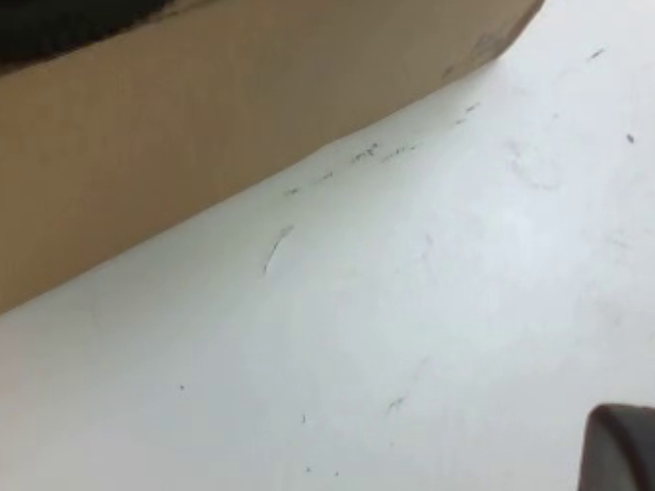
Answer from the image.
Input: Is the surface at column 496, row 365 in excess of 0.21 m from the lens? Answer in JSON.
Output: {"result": true}
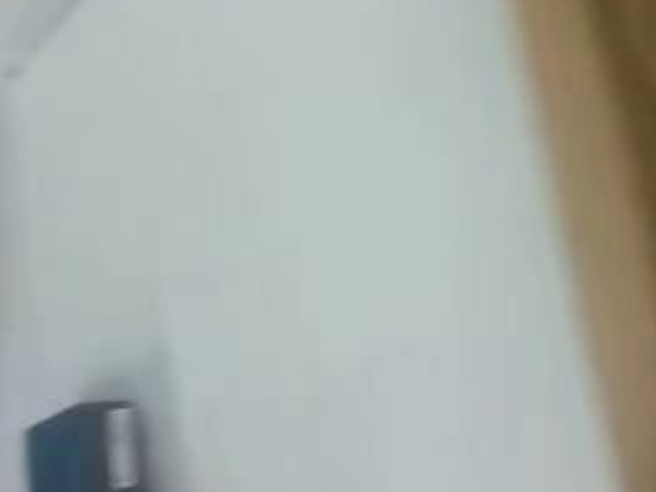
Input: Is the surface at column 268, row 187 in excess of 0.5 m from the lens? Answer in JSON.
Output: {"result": true}
